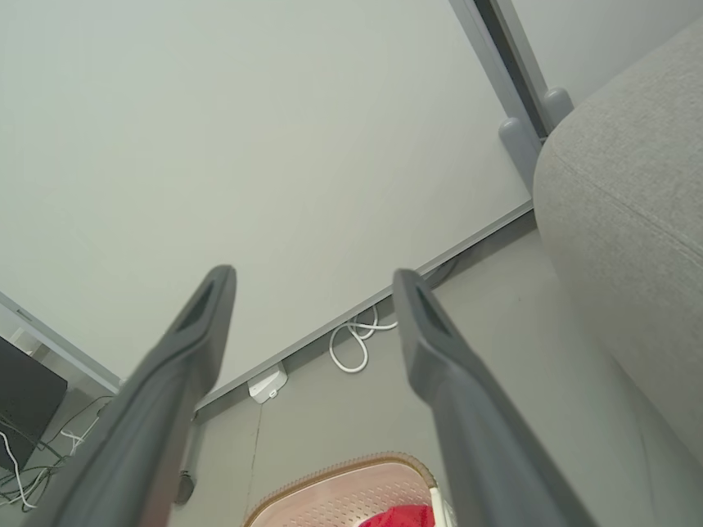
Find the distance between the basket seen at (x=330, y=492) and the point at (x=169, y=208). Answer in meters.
0.52
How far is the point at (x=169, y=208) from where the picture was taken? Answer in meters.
0.69
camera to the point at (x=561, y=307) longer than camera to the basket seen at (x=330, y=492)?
yes
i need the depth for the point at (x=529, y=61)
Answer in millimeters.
638
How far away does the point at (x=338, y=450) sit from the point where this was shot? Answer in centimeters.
72
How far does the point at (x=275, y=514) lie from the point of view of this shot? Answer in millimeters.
532
